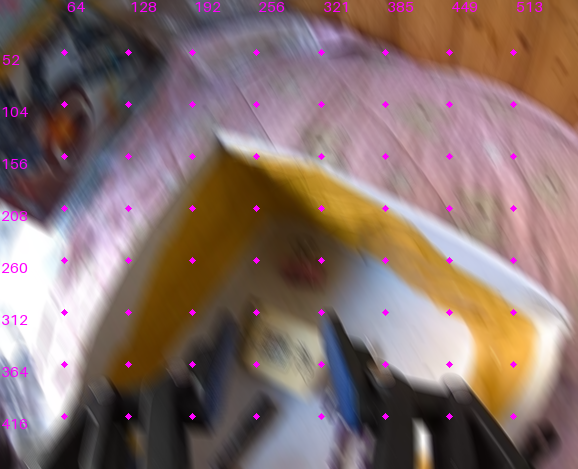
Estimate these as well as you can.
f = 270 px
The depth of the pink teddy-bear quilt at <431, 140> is 24.6 cm.
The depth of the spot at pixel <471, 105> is 24.7 cm.
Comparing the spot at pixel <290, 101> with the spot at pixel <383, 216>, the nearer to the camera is the spot at pixel <383, 216>.
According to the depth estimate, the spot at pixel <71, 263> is 32.6 cm from the camera.
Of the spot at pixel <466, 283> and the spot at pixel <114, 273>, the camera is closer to the spot at pixel <466, 283>.
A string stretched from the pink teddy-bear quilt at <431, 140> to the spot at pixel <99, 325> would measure 34.0 cm.
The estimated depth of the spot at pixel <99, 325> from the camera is 13.4 cm.
